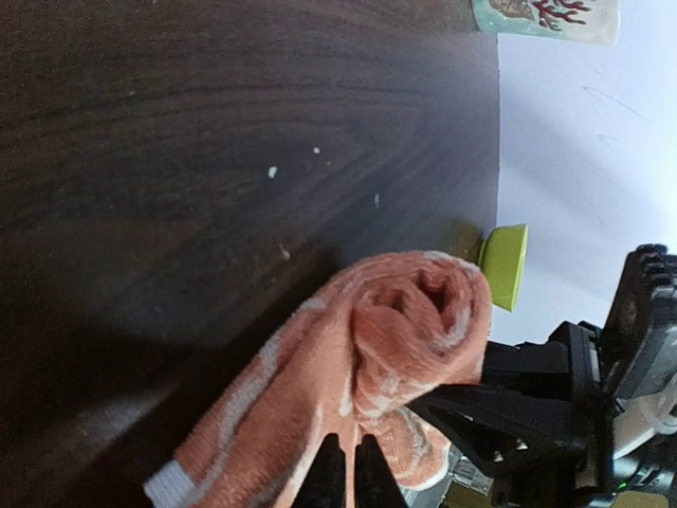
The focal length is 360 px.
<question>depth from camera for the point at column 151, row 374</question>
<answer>Roughly 72 mm</answer>
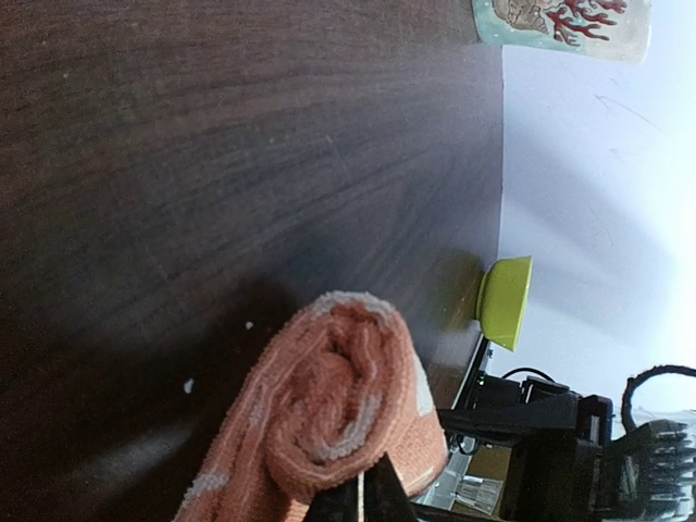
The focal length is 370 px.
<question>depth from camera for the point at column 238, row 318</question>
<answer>Roughly 83 mm</answer>
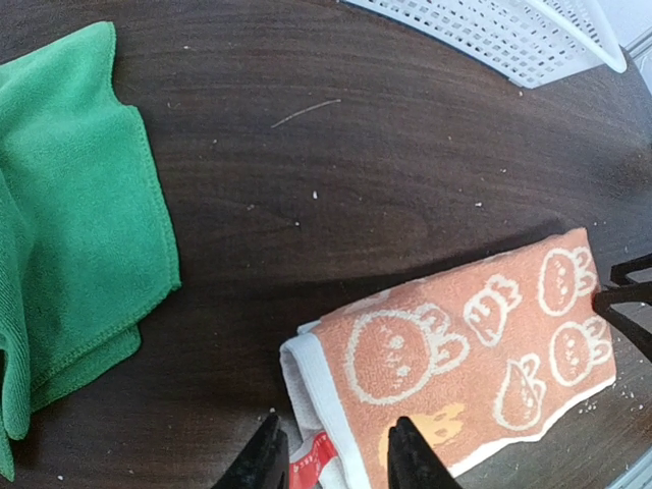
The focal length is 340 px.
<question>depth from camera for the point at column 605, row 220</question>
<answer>Roughly 283 mm</answer>
